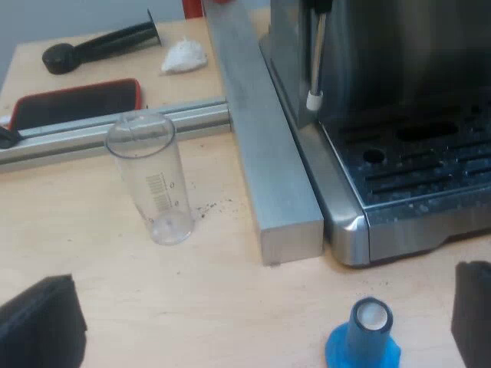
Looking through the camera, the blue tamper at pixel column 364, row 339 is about 282 millimetres away.
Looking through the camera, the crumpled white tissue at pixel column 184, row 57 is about 596 millimetres away.
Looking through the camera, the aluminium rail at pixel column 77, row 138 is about 491 millimetres away.
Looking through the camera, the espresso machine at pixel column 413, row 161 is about 387 millimetres away.
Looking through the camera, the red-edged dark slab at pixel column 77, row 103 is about 559 millimetres away.
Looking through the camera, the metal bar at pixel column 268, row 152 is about 415 millimetres away.
